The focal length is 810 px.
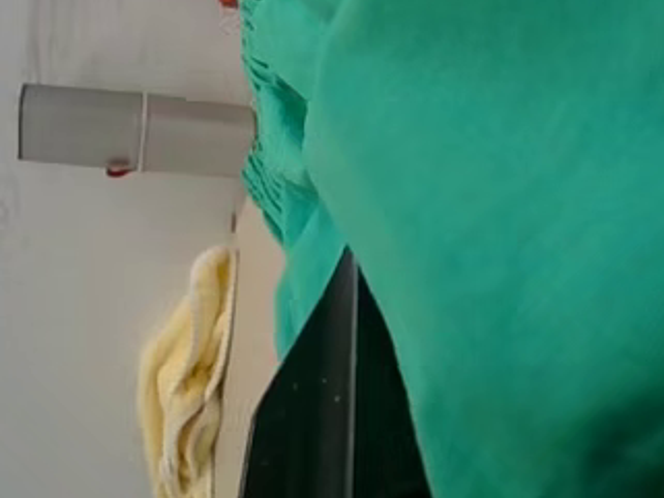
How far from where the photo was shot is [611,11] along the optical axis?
0.055 meters

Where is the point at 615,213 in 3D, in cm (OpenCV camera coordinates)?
(1.9, -0.2, 5.4)

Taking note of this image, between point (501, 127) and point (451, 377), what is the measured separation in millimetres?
19

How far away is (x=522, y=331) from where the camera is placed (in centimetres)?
5.7

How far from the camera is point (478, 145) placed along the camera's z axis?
6.0 centimetres

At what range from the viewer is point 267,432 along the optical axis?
6.9cm

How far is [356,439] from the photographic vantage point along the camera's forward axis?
6.1 cm

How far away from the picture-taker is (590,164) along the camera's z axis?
5.5 centimetres

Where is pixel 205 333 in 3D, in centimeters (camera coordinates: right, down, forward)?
(-10.6, 7.1, 70.5)

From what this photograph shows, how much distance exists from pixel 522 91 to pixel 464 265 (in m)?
0.013

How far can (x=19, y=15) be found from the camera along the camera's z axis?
2.102ft

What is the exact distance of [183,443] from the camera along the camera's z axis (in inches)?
28.78

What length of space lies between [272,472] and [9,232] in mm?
709

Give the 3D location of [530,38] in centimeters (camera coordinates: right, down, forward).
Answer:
(1.5, -1.5, 5.8)

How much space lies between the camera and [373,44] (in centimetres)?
6.4

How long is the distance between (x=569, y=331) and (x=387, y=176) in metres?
0.019
